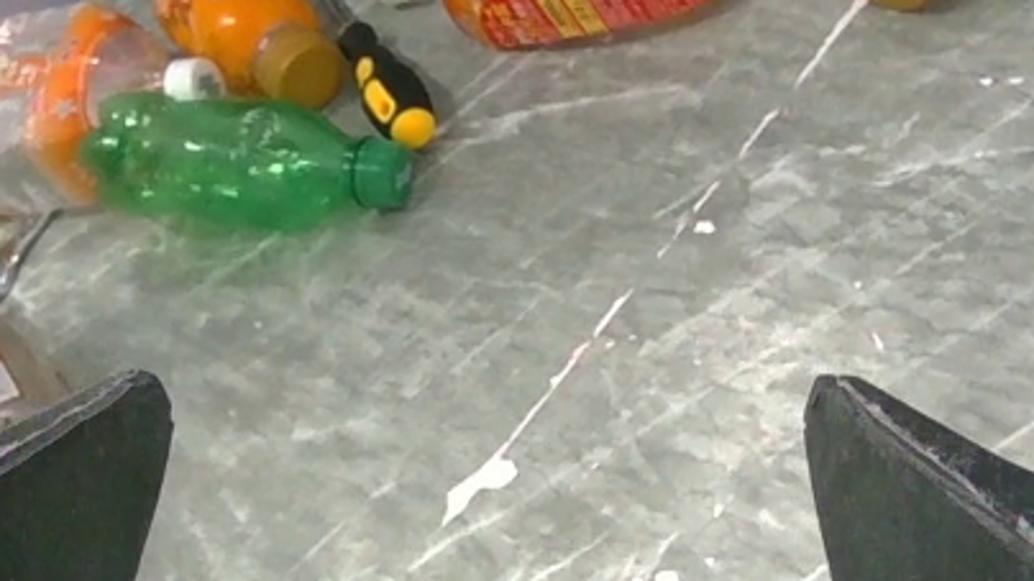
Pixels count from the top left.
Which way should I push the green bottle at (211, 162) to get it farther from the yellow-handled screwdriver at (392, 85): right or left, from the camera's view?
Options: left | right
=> left
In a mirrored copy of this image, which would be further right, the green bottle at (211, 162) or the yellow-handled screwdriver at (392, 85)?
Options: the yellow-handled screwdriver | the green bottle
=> the green bottle
